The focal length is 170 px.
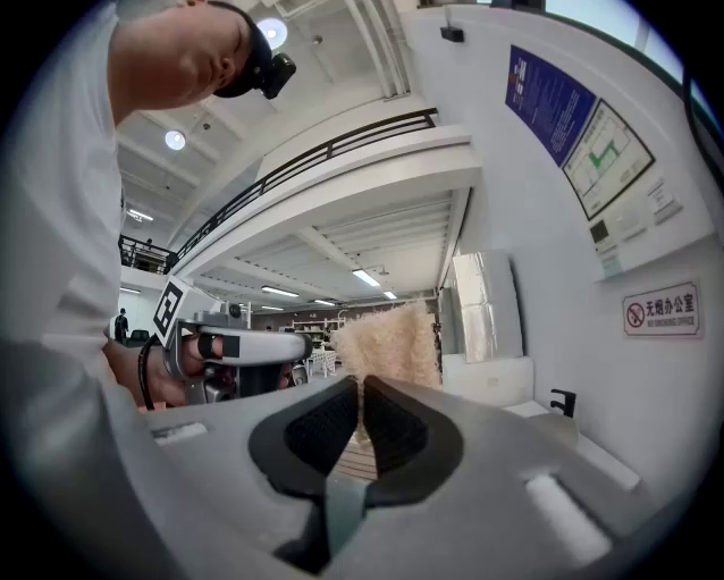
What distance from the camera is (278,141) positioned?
8.442ft

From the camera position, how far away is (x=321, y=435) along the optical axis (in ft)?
0.221

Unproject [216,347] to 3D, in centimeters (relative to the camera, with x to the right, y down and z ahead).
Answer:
(-13.1, 5.2, 12.2)

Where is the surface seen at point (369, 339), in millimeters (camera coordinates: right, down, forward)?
(5, 33, 109)

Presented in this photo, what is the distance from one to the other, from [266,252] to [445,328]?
3150 millimetres

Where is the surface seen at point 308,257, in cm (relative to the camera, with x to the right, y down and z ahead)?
(-106.6, -65.1, 326.8)

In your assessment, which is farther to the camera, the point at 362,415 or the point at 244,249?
the point at 244,249

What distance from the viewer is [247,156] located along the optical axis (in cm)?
266.0

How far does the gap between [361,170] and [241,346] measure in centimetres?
172.1

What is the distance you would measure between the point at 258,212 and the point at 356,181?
1.397 meters

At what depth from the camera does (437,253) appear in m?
3.303

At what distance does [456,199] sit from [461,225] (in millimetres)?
509

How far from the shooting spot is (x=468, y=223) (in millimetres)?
1732

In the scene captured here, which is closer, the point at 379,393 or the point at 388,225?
the point at 379,393

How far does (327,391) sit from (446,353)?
1.548 m

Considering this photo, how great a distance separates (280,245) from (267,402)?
3.115 metres

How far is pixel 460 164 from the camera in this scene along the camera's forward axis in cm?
106.3

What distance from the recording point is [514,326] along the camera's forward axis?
0.813 m

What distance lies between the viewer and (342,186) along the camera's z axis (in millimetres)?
1447

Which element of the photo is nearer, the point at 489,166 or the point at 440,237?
the point at 489,166

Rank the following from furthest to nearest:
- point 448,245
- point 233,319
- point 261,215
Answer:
point 448,245, point 261,215, point 233,319

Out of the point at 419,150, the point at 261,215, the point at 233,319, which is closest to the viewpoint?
the point at 233,319

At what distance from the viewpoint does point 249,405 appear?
56mm
